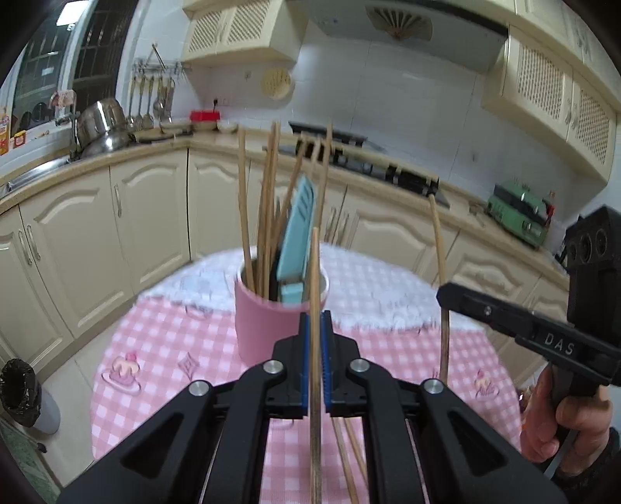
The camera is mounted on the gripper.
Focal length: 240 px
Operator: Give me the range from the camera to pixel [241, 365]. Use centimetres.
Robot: 23.2 centimetres
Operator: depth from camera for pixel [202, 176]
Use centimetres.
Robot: 100.7 centimetres
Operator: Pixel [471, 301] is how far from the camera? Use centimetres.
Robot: 13.0 centimetres
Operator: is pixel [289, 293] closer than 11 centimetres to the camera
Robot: no
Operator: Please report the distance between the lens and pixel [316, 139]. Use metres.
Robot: 0.863 metres
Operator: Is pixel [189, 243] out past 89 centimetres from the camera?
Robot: yes
